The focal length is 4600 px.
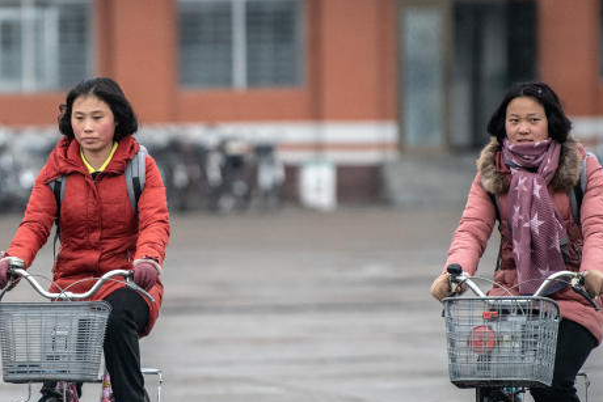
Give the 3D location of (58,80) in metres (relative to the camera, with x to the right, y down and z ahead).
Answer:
(-3.86, -1.91, 72.97)

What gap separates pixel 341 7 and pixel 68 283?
186ft

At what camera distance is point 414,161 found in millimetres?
72982

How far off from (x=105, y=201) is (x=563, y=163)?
1.76 metres

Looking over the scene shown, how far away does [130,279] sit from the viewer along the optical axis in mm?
15843

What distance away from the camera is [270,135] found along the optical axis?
72.9 metres

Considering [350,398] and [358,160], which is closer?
[350,398]

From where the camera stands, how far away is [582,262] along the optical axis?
49.5 ft

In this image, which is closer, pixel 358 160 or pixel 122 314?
pixel 122 314

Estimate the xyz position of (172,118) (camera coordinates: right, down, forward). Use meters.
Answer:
(-2.04, -1.31, 72.74)

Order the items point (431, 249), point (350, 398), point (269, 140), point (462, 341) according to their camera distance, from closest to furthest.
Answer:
1. point (462, 341)
2. point (350, 398)
3. point (431, 249)
4. point (269, 140)

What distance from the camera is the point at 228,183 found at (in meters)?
70.1

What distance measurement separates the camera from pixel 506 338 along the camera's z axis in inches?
560

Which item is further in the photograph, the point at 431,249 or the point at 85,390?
the point at 431,249

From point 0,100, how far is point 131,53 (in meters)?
2.18

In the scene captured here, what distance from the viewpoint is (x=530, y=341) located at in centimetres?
1423

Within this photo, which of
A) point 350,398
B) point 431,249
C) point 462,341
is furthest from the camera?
point 431,249

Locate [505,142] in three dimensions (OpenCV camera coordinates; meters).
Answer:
(0.69, -0.20, 15.61)

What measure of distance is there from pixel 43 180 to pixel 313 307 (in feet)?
76.5

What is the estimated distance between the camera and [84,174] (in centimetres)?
1623

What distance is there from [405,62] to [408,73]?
1.03ft

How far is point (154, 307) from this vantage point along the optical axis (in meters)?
16.1

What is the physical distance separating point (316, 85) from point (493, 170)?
190ft
